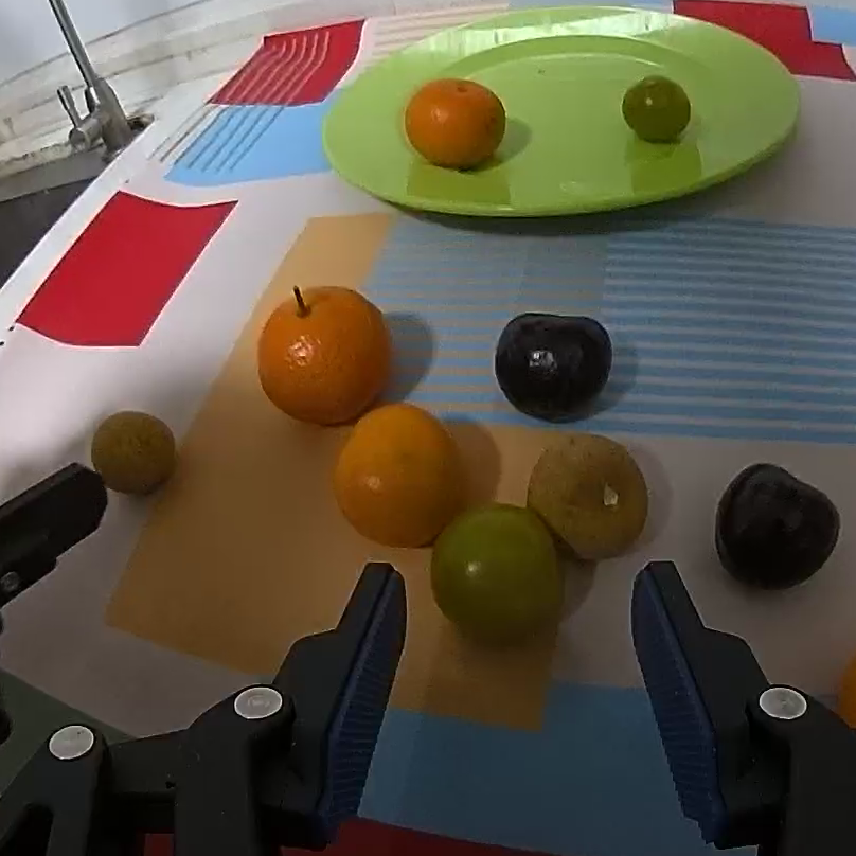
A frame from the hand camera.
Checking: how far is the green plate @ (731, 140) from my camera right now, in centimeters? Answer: 23.5 centimeters
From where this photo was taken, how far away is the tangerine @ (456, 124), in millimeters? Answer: 236 millimeters
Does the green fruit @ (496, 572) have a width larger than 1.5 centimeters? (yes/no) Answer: yes
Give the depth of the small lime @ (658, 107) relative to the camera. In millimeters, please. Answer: 240 millimeters
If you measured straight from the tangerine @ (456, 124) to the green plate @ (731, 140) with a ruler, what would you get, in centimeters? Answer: 10.9 centimeters
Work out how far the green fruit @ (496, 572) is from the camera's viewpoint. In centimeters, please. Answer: 12.9 centimeters
